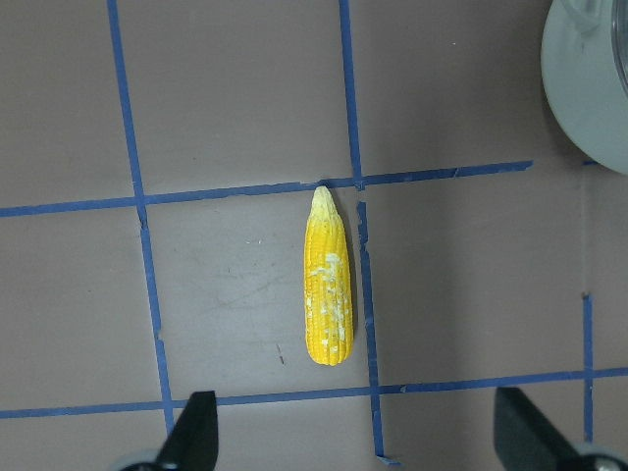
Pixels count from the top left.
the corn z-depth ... 17.5 inches
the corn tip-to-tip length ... 7.1 inches
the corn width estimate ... 1.8 inches
